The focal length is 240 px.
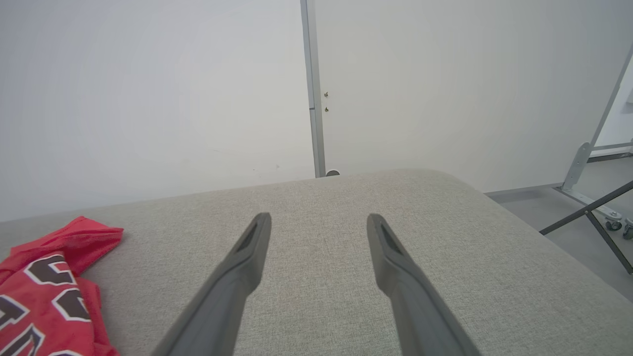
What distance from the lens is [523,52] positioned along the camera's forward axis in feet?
2.173

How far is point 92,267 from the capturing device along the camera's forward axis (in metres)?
0.264

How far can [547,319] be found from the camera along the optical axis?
0.637ft

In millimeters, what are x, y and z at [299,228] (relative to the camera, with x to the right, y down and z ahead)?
(-21, 40, 306)

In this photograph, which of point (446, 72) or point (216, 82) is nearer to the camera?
point (216, 82)

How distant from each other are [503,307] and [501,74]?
2.484 ft

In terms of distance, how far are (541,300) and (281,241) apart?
0.260 metres

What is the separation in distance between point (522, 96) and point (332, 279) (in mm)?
878

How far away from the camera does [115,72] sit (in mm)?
500

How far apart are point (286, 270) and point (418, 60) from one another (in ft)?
2.177

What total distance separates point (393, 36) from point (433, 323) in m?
0.717

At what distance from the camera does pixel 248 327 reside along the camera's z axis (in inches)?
7.82

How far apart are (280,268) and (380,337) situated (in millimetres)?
112

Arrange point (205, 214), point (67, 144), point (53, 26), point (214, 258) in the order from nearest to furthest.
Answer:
point (214, 258)
point (205, 214)
point (53, 26)
point (67, 144)

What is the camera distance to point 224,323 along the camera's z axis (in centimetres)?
6.4

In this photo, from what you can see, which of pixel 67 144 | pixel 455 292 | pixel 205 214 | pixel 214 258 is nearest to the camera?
pixel 455 292

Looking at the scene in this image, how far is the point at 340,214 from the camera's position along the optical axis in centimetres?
33.1

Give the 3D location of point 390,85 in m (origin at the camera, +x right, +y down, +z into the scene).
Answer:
(0.202, -0.305, 0.664)

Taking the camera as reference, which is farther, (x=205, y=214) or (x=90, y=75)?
(x=90, y=75)

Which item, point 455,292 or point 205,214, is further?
point 205,214

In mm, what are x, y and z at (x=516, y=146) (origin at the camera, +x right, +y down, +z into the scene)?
(674, -171, 804)

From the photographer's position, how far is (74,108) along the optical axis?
51.7 centimetres

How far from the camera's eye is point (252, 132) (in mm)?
606
